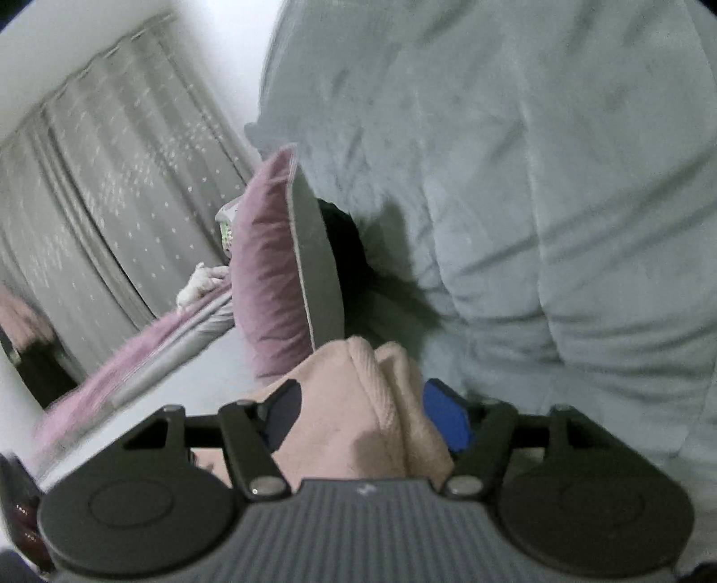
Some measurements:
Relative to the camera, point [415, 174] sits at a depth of 0.306 m.
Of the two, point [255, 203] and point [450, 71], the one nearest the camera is point [450, 71].
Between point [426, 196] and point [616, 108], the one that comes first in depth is point [616, 108].
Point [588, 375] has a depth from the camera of 0.208 m.
